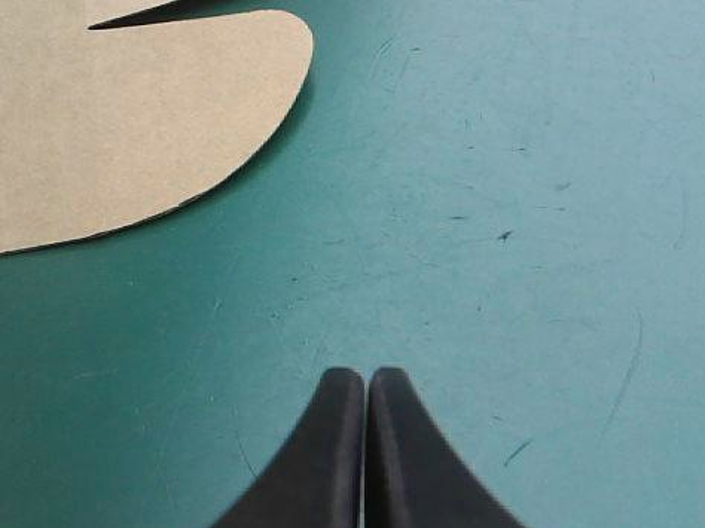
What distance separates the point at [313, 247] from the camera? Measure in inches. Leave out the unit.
10.5

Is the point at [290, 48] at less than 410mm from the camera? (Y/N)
Y

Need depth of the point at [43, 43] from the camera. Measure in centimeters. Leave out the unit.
30.6

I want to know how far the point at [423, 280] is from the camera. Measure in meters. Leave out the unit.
0.262

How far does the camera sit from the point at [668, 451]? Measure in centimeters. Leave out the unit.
23.4

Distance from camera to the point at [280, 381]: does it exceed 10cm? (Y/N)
Y

